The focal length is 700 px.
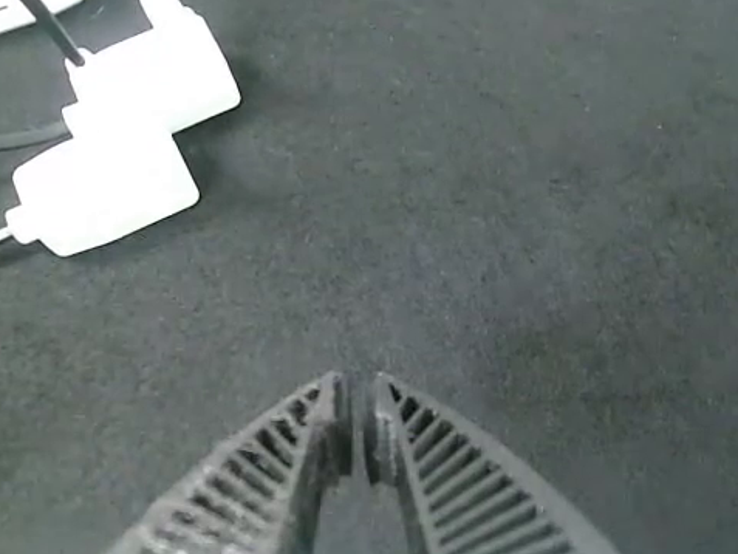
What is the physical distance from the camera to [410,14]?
259mm

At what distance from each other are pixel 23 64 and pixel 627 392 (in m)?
0.237

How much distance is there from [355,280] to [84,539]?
0.103 m

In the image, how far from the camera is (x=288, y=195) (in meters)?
0.232

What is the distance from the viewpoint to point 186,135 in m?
0.246

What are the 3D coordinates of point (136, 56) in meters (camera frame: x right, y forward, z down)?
(-0.074, 0.235, -0.071)

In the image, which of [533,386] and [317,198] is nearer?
[533,386]

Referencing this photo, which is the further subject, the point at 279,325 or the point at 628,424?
the point at 279,325

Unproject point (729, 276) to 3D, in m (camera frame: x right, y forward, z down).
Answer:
(0.107, 0.204, 0.000)

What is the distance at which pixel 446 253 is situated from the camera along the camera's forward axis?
217mm

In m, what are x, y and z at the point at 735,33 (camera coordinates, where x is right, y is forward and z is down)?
(0.127, 0.241, -0.084)

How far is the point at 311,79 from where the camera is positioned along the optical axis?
0.251 metres

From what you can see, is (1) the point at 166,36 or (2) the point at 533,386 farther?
(1) the point at 166,36

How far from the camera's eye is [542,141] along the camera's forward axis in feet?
0.756

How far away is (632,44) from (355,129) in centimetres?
10.1

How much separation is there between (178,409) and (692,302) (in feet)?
0.501

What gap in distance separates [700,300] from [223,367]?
14.1 centimetres

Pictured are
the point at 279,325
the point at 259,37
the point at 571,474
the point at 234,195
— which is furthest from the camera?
the point at 259,37

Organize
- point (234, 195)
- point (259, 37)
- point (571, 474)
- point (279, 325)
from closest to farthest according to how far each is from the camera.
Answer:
point (571, 474), point (279, 325), point (234, 195), point (259, 37)

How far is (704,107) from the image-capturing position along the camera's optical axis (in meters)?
0.229

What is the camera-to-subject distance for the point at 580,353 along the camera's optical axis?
0.199 m

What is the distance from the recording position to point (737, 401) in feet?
0.617

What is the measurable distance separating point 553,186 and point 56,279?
15.9 centimetres
